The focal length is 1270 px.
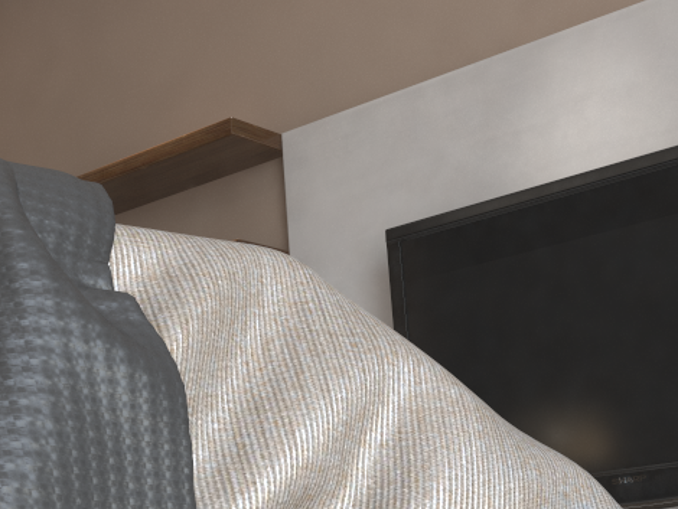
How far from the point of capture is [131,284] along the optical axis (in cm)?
60

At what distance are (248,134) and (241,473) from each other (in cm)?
283

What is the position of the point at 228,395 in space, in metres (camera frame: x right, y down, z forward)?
(-0.05, 0.07, 0.58)

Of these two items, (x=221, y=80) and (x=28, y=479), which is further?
(x=221, y=80)

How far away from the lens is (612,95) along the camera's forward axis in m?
2.81

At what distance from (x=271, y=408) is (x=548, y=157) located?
2384 millimetres

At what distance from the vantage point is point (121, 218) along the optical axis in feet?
12.7

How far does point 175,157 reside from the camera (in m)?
3.43

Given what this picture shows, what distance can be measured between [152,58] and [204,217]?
0.57m

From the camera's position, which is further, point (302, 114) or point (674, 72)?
point (302, 114)

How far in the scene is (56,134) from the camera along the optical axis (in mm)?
4127

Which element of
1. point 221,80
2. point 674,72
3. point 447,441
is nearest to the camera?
point 447,441

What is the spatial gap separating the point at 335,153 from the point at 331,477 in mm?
2750

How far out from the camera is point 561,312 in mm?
2644

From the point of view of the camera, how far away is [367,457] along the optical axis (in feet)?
1.97

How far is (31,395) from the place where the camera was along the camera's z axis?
47 centimetres

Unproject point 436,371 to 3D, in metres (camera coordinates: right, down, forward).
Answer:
(0.05, 0.06, 0.65)

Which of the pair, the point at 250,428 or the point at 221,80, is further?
the point at 221,80

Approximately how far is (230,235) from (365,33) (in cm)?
68

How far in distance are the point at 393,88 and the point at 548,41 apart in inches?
19.0

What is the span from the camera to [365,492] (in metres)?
0.59

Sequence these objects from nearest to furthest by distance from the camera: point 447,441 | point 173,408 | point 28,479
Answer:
point 28,479
point 173,408
point 447,441

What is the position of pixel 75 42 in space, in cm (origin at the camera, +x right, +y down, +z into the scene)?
(-84, -68, 414)
